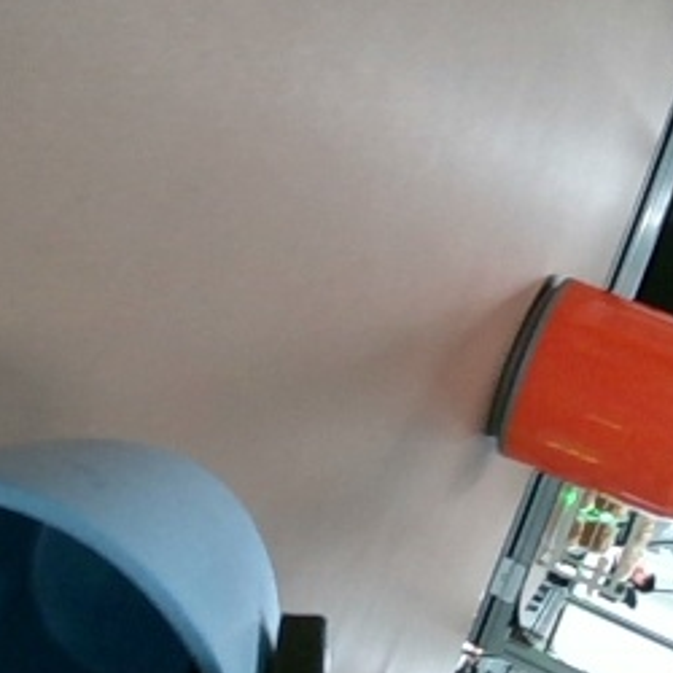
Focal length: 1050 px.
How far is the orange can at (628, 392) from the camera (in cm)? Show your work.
Actual size ≈ 16.4 cm
Edges: (592, 488), (658, 314)
Size in pixels = sqrt((658 - 592)^2 + (488 - 314)^2) = 186 px
Depth = focal length * actual size / size in pixels = 1050 * 16.4 / 186 = 92.6 cm
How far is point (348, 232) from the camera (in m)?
0.43
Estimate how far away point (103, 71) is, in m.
0.24
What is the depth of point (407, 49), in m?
0.42
